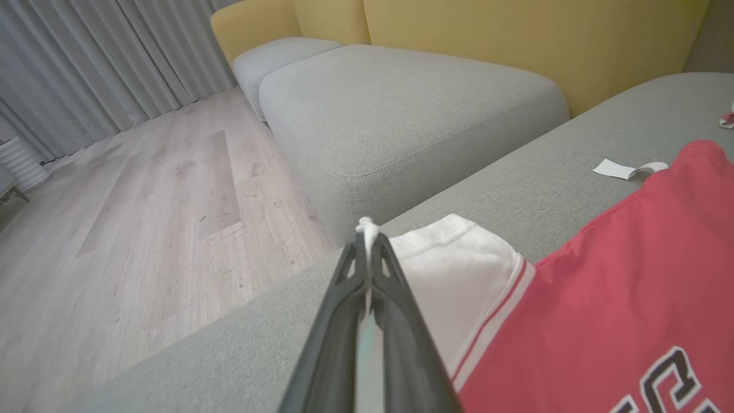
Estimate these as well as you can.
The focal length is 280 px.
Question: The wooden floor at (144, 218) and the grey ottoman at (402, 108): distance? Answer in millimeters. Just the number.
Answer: 1298

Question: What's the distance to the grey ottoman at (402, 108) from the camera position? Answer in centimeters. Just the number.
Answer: 57.7

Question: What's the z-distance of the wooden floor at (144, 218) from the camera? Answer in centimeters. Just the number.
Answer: 124.8

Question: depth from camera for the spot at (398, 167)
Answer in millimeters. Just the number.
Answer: 490

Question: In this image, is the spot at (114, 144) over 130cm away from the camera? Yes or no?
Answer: Yes

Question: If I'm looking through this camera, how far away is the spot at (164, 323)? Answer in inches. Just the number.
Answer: 30.3

